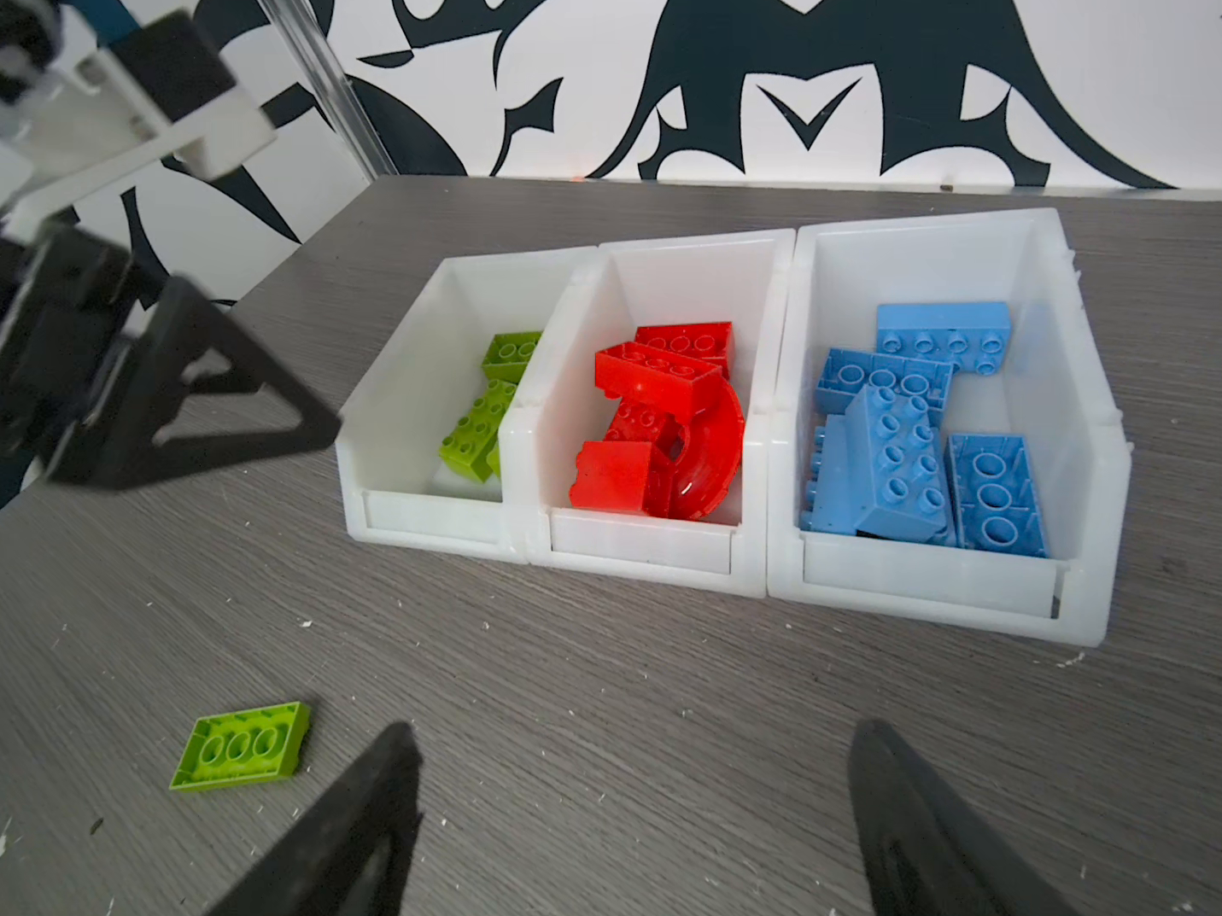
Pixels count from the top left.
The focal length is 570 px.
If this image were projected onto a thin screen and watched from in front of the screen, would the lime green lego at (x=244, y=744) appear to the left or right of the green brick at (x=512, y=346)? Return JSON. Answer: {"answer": "left"}
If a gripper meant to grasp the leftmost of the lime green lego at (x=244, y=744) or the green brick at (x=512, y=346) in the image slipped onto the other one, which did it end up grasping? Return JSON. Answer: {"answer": "the green brick"}
